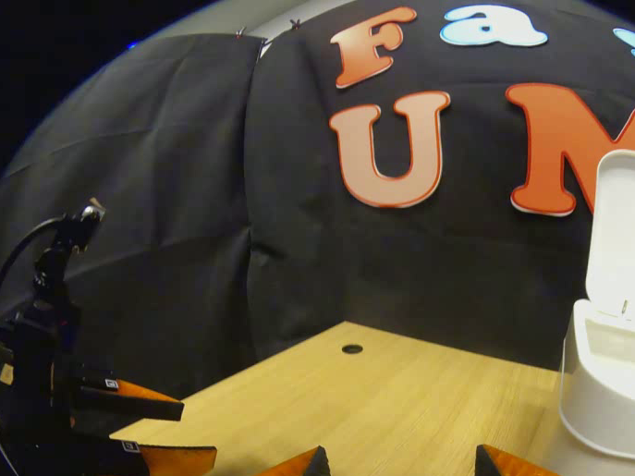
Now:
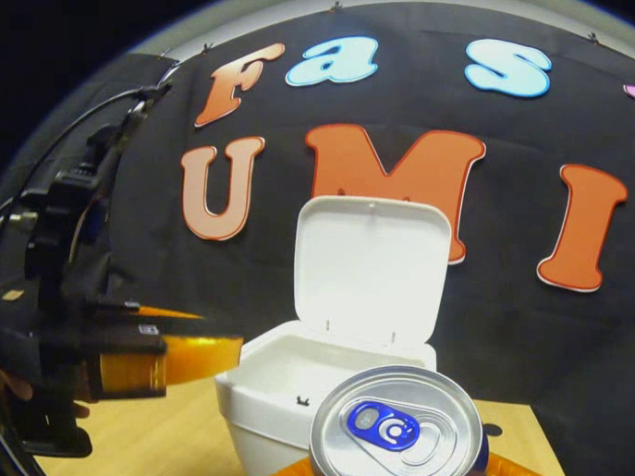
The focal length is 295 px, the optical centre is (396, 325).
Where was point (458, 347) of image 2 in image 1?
hidden
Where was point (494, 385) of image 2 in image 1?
hidden
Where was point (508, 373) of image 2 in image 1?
out of view
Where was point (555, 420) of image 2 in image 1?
out of view
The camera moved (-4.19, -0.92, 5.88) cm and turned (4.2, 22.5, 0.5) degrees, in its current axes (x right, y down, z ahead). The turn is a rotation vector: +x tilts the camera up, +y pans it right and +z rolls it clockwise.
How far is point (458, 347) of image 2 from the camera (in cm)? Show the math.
In image 1: hidden, so can't triangulate
Depth by eye ≈ 65.5 cm
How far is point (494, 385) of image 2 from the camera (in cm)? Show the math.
In image 1: hidden, so can't triangulate
Depth by eye ≈ 69.3 cm
